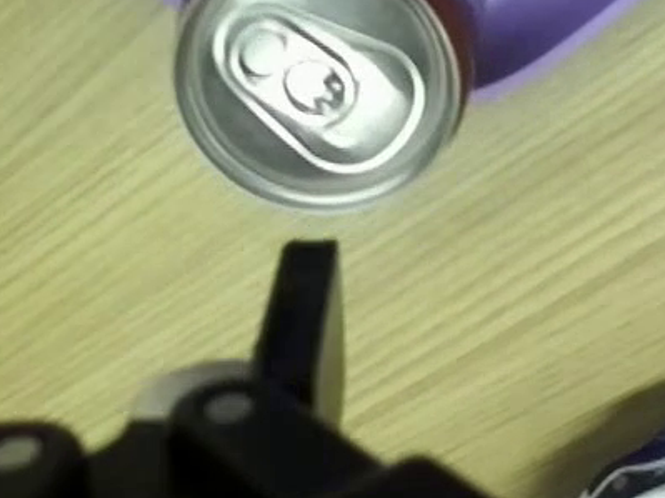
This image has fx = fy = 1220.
How far does point x=374, y=417 lie from the point of view of this shot? [cm] Reply in plain English.
38.9 centimetres.

What's the z-distance of the dark red Dr Pepper can near x=322, y=75 from the camera? [cm] Reply in plain English.
Roughly 22.1 centimetres.

Not the pixel distance, the real one: how far is point x=477, y=170 from the dark red Dr Pepper can near x=322, y=75? [cm] Reply in plain English.
It comes to 13.0 centimetres.

